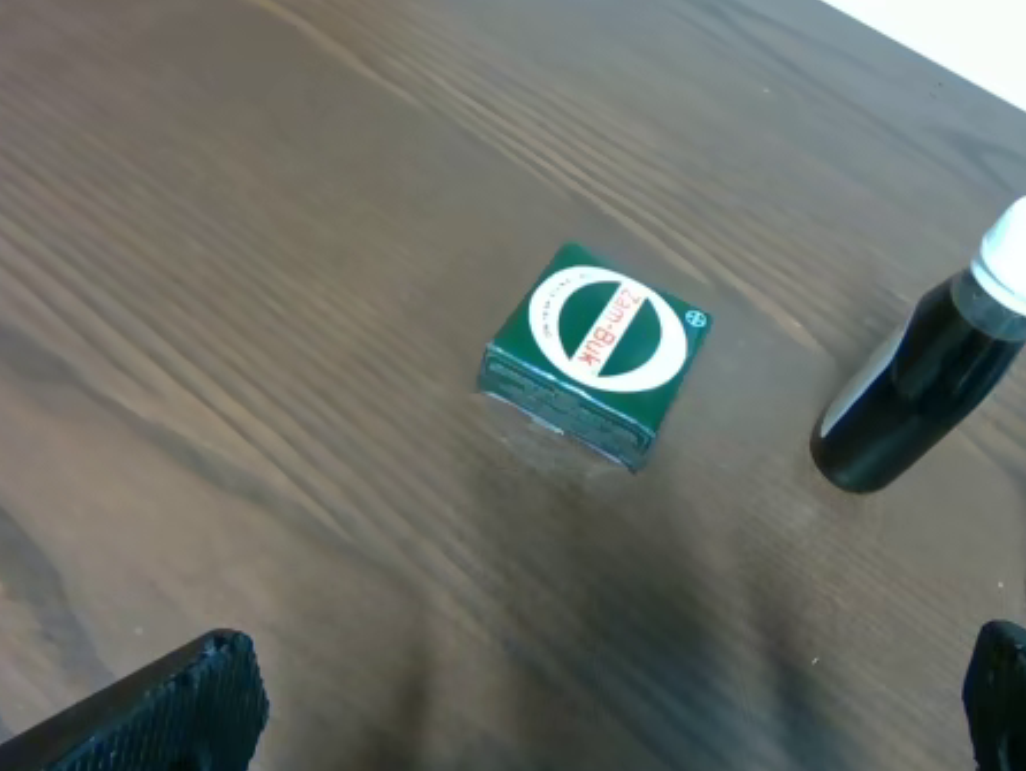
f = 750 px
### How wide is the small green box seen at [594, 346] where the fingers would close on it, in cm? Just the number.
6.0

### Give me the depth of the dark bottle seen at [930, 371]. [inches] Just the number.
9.2

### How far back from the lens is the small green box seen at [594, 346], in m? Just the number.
0.251

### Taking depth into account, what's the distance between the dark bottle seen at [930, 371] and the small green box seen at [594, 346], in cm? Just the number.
10.7

